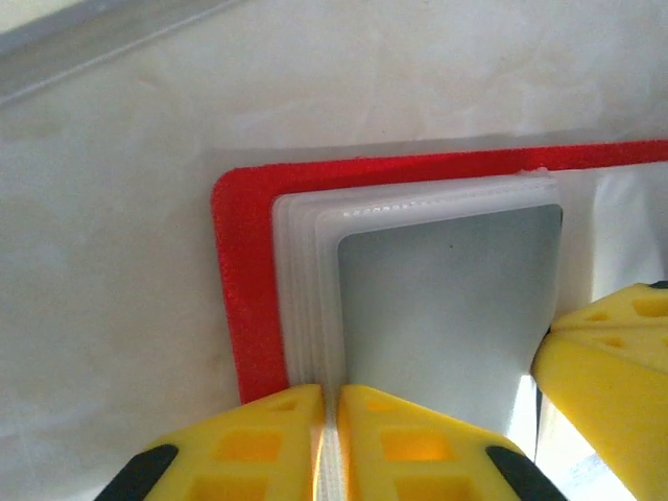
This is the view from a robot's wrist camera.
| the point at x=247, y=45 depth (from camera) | 7.5cm |
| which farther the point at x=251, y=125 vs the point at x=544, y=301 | the point at x=544, y=301 |
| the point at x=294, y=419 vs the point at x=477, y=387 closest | the point at x=294, y=419 |
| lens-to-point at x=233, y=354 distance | 8.9cm |
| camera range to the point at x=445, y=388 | 10.1cm |
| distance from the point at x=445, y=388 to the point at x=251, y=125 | 7.6cm |
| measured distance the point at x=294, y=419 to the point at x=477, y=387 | 5.4cm |
